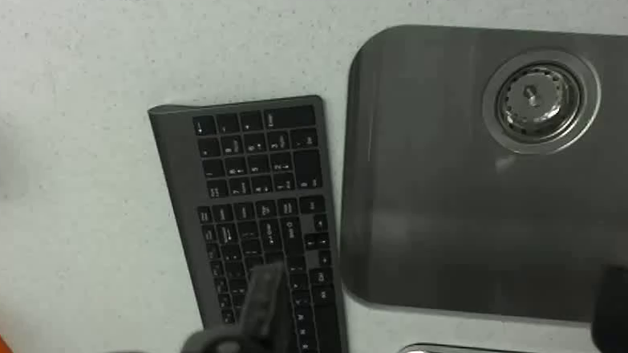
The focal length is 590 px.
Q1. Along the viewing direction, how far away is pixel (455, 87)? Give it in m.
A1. It's 0.456 meters away.

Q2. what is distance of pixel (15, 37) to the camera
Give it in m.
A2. About 0.471 meters.

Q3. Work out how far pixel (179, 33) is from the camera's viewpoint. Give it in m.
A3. I'd say 0.454 meters.

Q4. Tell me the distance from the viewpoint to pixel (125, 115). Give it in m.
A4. Roughly 0.490 meters.

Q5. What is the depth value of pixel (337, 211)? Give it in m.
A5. Estimated at 0.501 meters.

